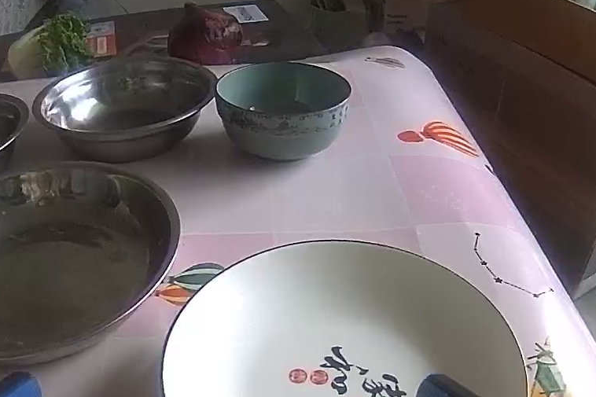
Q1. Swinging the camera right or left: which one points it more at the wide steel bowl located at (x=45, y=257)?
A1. left

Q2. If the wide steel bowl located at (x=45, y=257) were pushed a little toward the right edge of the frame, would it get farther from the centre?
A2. no

